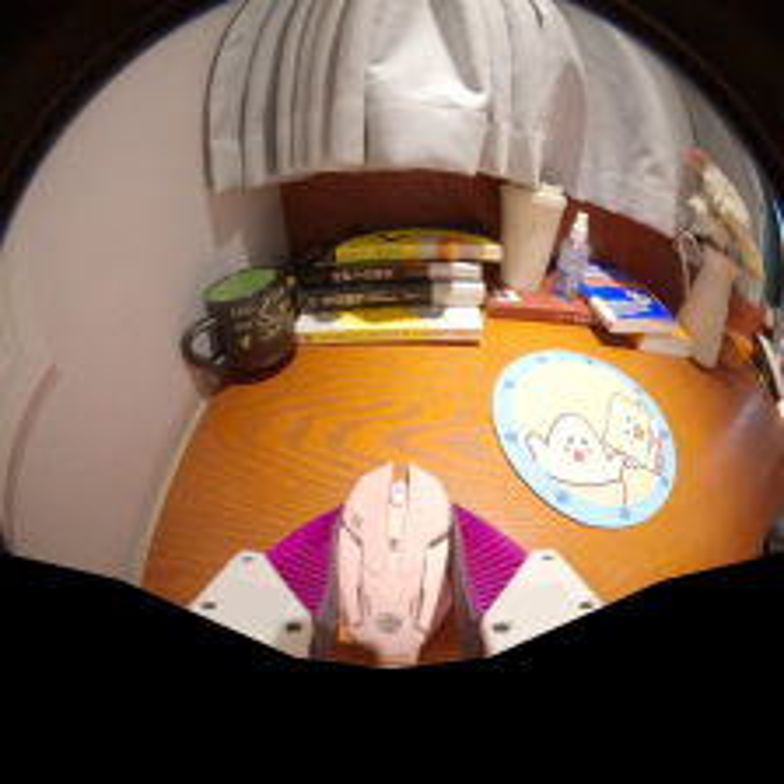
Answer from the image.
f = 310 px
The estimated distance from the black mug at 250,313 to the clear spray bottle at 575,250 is 39.5cm.
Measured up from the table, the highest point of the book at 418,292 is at 5.4cm.
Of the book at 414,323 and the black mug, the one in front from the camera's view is the black mug.
